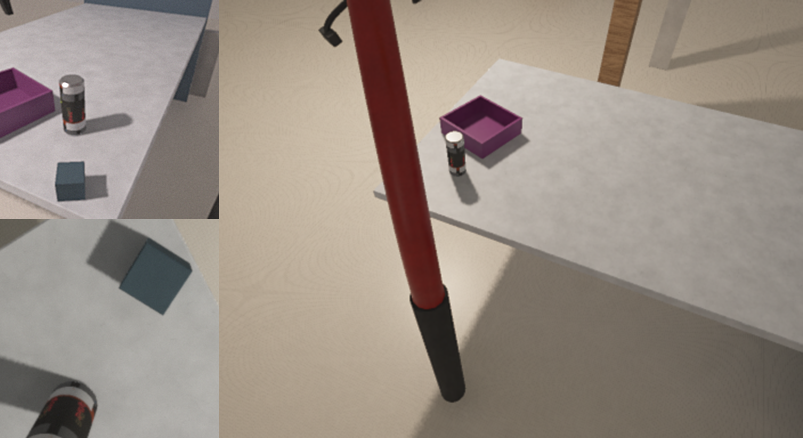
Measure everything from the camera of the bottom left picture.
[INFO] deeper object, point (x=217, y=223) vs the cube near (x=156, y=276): Point (x=217, y=223).
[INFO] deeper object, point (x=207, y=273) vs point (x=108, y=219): Point (x=207, y=273).
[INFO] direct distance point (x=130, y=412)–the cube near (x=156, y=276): 17 centimetres.
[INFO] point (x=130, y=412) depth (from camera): 47 centimetres.
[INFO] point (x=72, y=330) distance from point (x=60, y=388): 6 centimetres.
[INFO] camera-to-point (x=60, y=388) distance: 45 centimetres.
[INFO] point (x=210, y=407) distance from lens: 46 centimetres.
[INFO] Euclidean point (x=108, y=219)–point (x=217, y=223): 68 centimetres.
